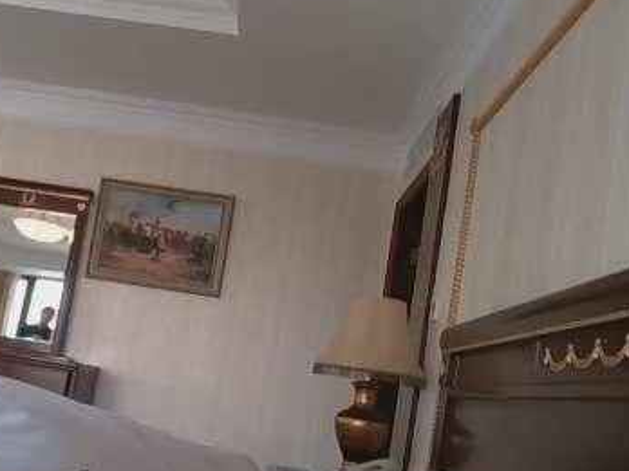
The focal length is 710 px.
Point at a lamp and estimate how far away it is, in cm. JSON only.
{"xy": [367, 352], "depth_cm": 259.4}
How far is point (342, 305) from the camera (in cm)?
399.5
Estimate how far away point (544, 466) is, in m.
1.424
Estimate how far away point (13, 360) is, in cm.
357.8
